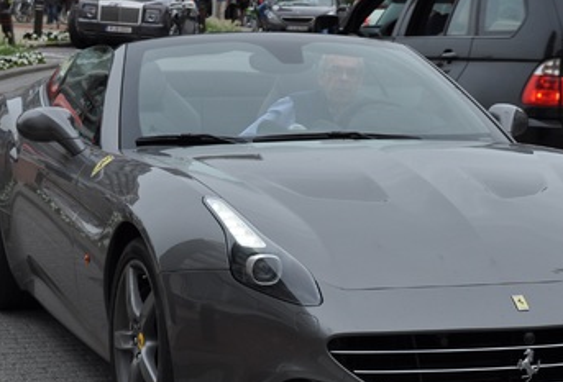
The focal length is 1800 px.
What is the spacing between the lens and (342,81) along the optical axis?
6997 millimetres

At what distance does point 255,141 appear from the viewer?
6.63 meters

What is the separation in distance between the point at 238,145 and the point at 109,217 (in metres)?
0.65

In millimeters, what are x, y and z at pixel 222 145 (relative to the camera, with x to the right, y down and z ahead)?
(-215, -167, 6580)

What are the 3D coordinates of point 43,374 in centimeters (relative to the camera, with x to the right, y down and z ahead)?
(-93, 72, 705)

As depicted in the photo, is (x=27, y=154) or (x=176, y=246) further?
(x=27, y=154)

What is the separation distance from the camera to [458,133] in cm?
691

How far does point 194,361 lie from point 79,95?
7.45 feet

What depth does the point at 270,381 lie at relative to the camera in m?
5.24

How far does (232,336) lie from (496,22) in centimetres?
617

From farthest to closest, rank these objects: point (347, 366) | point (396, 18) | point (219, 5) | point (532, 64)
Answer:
point (219, 5), point (396, 18), point (532, 64), point (347, 366)

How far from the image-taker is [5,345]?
25.0 feet

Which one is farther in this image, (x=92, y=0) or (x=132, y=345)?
(x=92, y=0)

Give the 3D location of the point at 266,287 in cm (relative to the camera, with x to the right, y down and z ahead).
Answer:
(-4, 28, 529)

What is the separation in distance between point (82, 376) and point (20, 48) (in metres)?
26.8

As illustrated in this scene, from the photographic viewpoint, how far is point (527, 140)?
34.4 feet

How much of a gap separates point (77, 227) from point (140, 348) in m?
0.89

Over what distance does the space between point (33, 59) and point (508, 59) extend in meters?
21.9

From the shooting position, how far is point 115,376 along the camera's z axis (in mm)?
6080

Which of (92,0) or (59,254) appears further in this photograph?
(92,0)

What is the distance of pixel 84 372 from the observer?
7096mm

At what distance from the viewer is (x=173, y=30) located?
39.4 m

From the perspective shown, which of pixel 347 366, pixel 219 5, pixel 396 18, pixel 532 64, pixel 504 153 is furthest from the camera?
pixel 219 5
